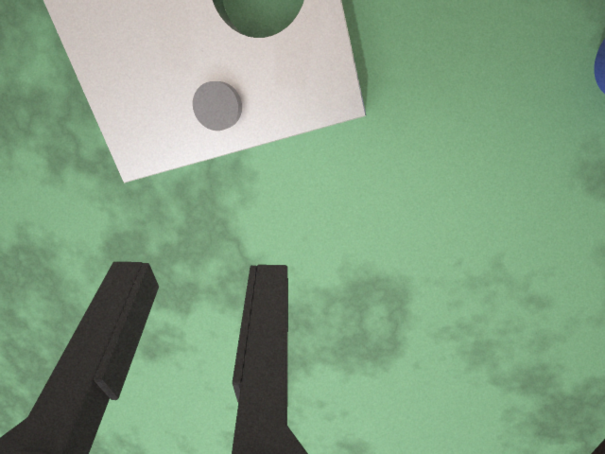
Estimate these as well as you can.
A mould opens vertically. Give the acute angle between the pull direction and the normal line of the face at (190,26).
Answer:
about 0 degrees
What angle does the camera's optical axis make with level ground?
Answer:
about 68 degrees
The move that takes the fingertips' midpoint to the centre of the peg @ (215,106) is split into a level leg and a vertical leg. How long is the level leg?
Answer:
about 5 cm
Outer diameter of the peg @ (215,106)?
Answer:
about 2 cm
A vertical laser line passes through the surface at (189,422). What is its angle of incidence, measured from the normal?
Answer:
about 0 degrees
